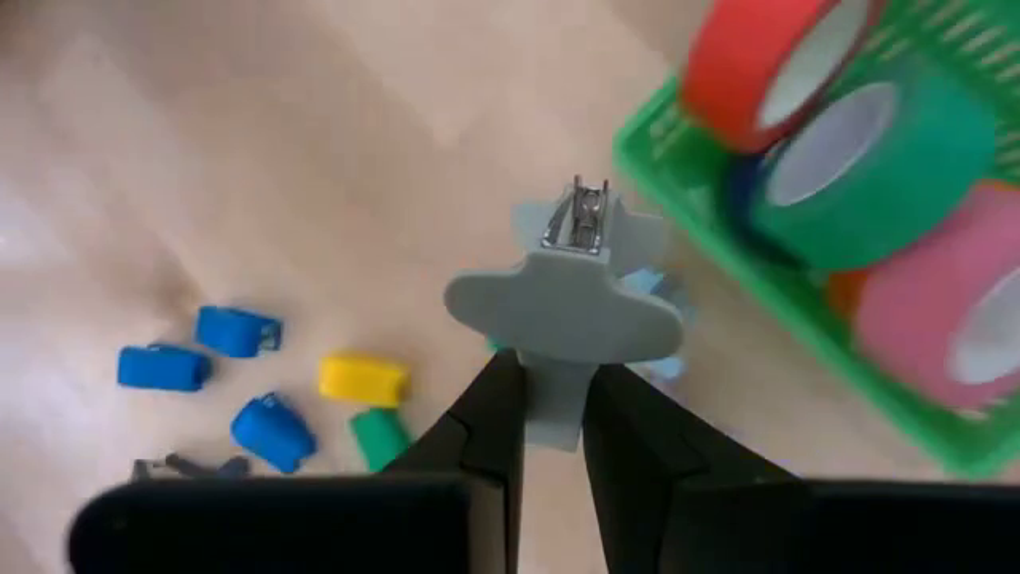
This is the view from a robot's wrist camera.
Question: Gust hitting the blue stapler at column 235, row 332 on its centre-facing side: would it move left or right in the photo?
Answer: left

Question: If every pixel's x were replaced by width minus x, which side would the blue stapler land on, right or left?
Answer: right

